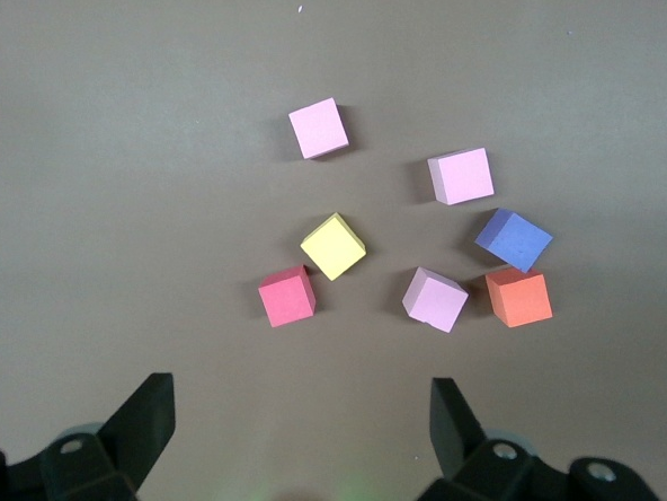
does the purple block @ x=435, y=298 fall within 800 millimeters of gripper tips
yes
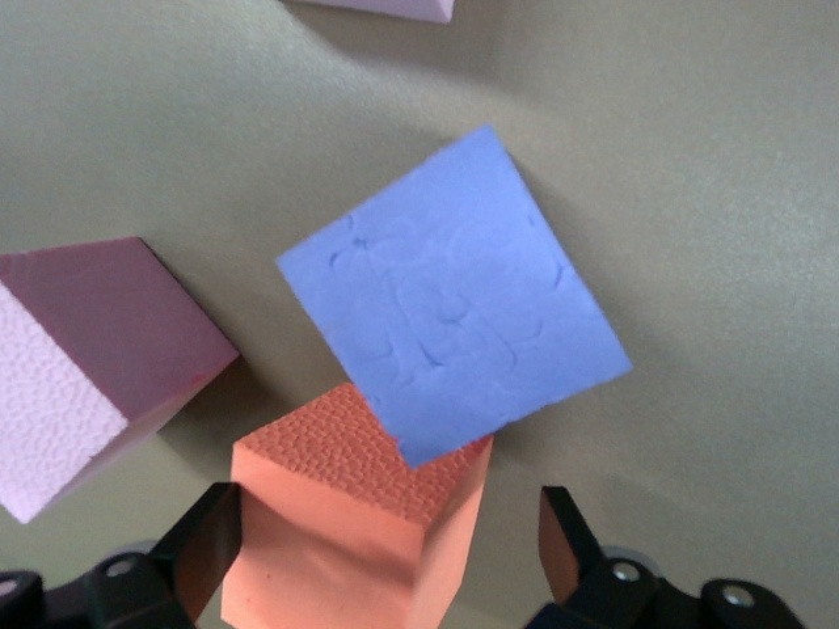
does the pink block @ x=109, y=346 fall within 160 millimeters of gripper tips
yes
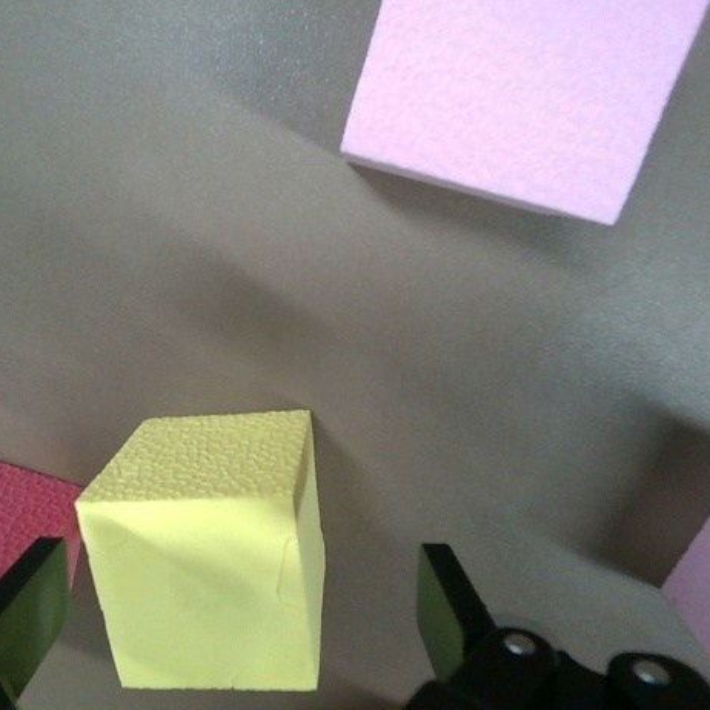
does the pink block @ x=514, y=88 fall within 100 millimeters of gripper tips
no
